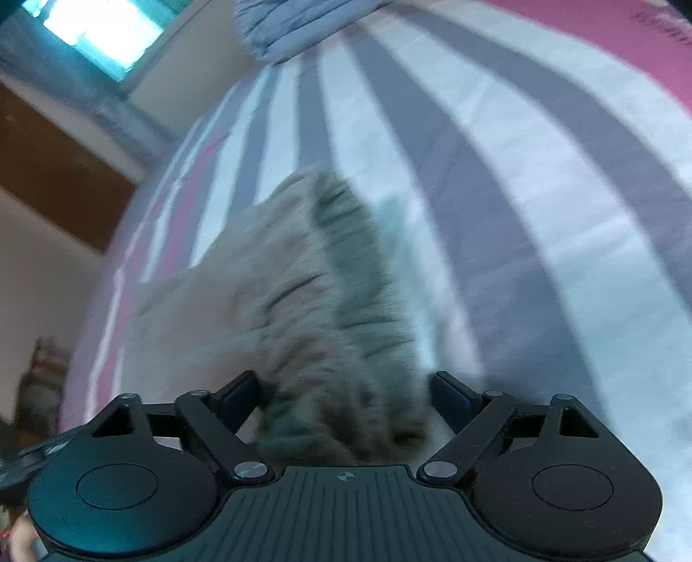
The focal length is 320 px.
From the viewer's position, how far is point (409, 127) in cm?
24.0

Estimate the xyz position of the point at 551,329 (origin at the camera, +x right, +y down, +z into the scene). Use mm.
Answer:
(93, 13, 124)

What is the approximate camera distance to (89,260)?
2117 mm

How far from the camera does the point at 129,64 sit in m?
1.188

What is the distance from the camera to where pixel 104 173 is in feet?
5.244

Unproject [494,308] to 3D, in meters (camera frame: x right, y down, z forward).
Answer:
(0.072, 0.004, 0.146)

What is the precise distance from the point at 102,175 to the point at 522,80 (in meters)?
2.384

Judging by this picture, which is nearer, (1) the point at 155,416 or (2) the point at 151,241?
(1) the point at 155,416

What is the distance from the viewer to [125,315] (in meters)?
0.484

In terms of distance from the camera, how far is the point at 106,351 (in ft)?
1.614

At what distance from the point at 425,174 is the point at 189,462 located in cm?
21.4

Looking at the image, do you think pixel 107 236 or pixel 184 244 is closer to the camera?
pixel 184 244

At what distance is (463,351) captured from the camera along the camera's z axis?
0.482 ft

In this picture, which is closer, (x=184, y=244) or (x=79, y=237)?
(x=184, y=244)

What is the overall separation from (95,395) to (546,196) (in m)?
0.688

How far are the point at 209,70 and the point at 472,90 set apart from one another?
1.695 m

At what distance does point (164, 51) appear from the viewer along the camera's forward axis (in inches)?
44.46
